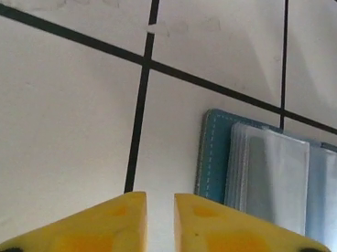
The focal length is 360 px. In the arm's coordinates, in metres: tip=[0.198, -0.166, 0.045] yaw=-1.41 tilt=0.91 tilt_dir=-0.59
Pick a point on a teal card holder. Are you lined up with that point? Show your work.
Teal card holder: pixel (215, 148)
Going straight down, the gripper lands at: (83, 192)
Gap right in the picture: about 0.062 m
Gap up in the picture: about 0.013 m
Picture right, in the arm's axes = (cos(yaw), sin(yaw)) = (cos(-1.41), sin(-1.41)) = (0.160, -0.987)
Picture up, in the arm's axes = (-sin(yaw), cos(yaw)) = (0.987, 0.160)
Move = gap right * picture right + gap up * picture up = 0.062 * (0.160, -0.987) + 0.013 * (0.987, 0.160) = (0.023, -0.059) m
Goal = tip + move = (0.198, -0.166) + (0.023, -0.059) = (0.221, -0.225) m
Distance to move = sqrt(0.023^2 + (-0.059)^2) = 0.063 m
Lined up (within 0.02 m)? 0.063 >= 0.02, so no
